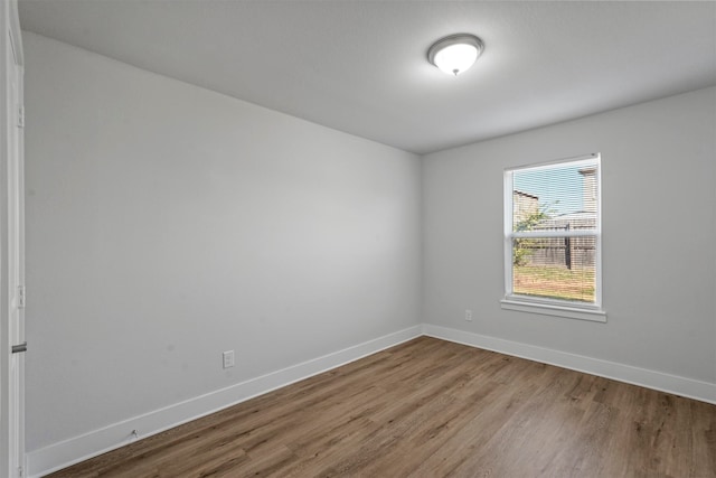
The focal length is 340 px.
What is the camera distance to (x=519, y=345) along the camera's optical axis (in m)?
3.84

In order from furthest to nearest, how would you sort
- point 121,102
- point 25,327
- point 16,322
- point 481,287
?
point 481,287
point 121,102
point 25,327
point 16,322

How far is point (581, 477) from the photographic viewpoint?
6.25 feet

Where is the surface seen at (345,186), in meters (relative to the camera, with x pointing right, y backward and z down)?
(-0.14, -3.75, -0.58)

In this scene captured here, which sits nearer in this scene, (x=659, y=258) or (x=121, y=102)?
(x=121, y=102)

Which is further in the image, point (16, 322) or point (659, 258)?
point (659, 258)

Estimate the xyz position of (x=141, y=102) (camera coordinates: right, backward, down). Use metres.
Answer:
(-1.50, -2.34, -0.95)

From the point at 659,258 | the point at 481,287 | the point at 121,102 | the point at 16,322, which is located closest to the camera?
the point at 16,322

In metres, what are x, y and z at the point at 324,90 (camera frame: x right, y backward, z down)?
(-0.27, -2.73, -1.20)

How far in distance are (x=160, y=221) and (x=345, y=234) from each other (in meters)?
1.83

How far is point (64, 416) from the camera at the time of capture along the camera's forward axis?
6.66ft

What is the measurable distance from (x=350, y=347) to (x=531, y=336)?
2.02 metres

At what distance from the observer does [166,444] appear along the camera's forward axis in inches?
87.3

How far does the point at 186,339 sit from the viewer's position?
253cm

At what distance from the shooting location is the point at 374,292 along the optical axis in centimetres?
409

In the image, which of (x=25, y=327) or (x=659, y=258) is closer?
(x=25, y=327)

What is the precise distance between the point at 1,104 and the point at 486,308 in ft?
14.0

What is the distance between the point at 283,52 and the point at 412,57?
33.3 inches

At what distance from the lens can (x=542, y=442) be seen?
2234 mm

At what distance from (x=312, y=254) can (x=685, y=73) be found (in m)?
3.32

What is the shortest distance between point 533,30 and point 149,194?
8.78ft

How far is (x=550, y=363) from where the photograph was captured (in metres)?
3.60

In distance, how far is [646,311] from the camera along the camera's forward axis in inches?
120
